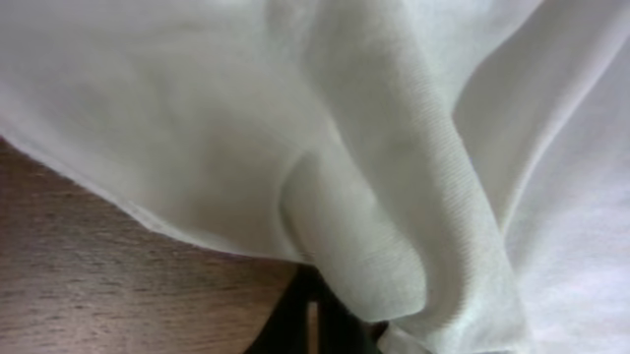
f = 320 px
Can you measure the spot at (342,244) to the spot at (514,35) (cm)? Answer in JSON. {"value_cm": 7.2}
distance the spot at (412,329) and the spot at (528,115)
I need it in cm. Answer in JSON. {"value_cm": 7.3}
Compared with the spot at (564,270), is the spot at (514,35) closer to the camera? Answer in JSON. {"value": true}
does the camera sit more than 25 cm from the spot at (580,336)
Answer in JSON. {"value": false}
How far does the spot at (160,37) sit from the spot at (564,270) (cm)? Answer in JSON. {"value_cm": 13.9}
